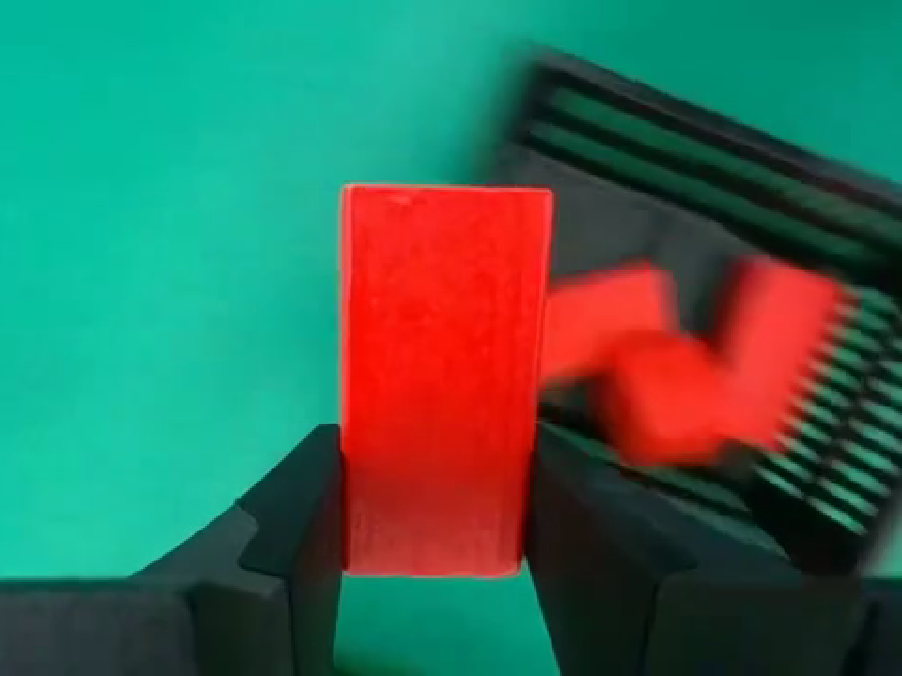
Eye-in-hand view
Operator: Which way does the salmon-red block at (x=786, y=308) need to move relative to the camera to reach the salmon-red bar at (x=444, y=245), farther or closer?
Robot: Closer.
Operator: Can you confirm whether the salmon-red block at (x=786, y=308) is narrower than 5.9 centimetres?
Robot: Yes.
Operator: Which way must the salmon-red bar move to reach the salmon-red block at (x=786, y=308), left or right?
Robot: Right.
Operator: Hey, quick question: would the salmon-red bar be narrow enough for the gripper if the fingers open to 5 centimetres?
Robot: Yes.
